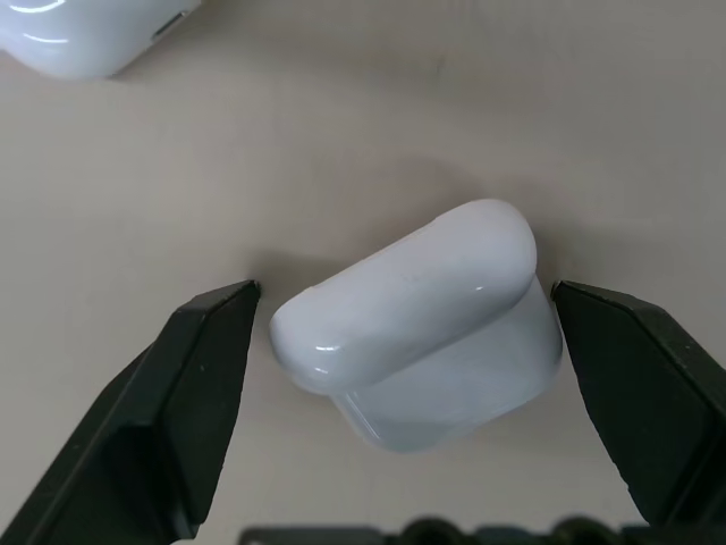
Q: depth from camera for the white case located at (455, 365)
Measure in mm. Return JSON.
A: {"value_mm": 90}
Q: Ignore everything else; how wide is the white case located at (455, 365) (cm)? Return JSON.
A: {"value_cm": 4.7}
